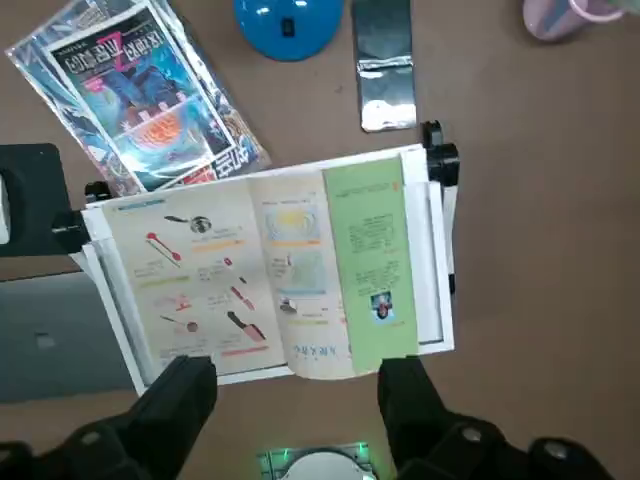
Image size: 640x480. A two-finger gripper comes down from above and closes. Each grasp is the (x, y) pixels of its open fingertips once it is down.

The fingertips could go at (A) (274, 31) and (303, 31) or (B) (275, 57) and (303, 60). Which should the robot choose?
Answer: A

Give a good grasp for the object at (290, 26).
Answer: [[275, 31], [303, 32]]

